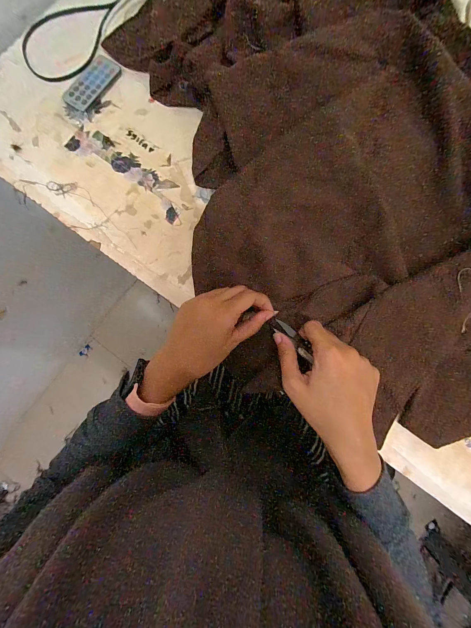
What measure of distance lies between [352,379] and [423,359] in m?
0.110

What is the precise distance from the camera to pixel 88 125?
1.167 ft

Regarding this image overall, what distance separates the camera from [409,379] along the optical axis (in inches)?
11.78

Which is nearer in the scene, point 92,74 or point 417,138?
point 417,138

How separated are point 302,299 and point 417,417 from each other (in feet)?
0.601

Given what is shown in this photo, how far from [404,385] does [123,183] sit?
16.84 inches

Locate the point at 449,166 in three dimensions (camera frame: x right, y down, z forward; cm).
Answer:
(25.1, -17.3, 30.8)

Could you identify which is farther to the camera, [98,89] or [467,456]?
[98,89]

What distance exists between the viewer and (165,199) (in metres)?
0.344

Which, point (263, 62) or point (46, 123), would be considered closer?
point (263, 62)

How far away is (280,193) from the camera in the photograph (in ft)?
1.055

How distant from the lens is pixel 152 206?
1.123 ft

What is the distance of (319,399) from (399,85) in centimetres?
36.8

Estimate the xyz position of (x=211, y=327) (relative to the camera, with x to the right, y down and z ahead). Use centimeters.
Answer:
(-2.5, 1.4, 27.3)

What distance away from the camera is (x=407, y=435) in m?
0.301

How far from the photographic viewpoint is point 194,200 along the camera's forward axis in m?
0.345

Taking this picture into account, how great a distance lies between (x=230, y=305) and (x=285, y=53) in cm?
29.1

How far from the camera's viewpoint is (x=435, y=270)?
11.56 inches

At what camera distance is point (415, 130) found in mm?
311

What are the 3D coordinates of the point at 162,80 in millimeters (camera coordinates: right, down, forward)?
(-94, -302, 339)

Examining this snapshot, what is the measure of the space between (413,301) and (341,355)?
0.120 m
